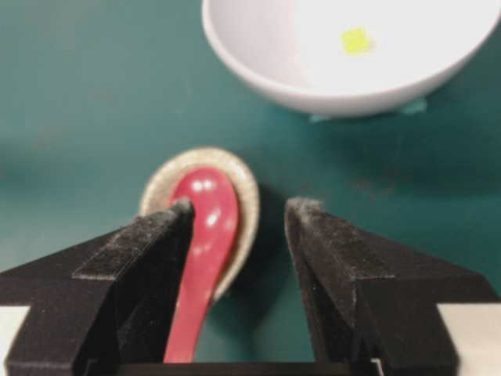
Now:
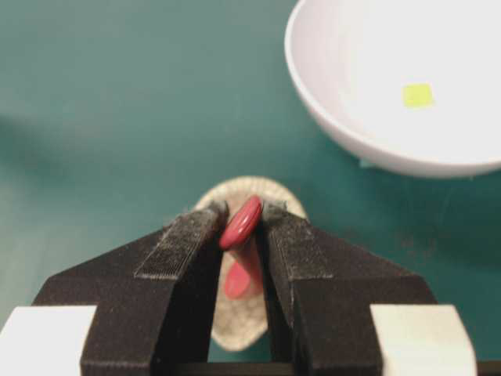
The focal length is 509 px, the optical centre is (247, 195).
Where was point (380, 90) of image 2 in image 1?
[318, 43]
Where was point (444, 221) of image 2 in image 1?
[400, 158]
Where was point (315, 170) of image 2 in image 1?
[266, 134]
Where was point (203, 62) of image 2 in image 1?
[148, 55]
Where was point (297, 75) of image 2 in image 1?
[215, 40]
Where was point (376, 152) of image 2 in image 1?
[299, 97]
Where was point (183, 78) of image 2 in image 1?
[131, 74]
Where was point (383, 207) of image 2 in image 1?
[338, 157]
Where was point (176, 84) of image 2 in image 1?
[125, 81]
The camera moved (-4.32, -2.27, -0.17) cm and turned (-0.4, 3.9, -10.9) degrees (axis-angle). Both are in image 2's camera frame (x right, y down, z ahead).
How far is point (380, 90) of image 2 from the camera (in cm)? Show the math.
Match in image 1: (318, 43)
Lens distortion: small
Without the rotation = (318, 43) rotated by (0.4, -3.9, 10.9) degrees = (311, 53)
Disparity in x = 311 − 380 = -69 px
Pixels from centre = 311 − 247 = 64 px
Depth = (focal length × move right − pixels from centre × move ahead) ÷ disparity = (509 × (-4.32) − 64 × (-0.17)) ÷ (-69) = (-2198.88 − (-10.88)) ÷ (-69) = -2188 ÷ (-69) = 31.7 cm
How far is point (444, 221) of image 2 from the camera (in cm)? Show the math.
Match in image 1: (400, 158)
Lens distortion: small
Without the rotation = (400, 158) rotated by (0.4, -3.9, 10.9) degrees = (368, 181)
Disparity in x = 368 − 444 = -76 px
Pixels from centre = 368 − 247 = 121 px
Depth = (focal length × move right − pixels from centre × move ahead) ÷ disparity = (509 × (-4.32) − 121 × (-0.17)) ÷ (-76) = (-2198.88 − (-20.57)) ÷ (-76) = -2178.31 ÷ (-76) = 28.7 cm
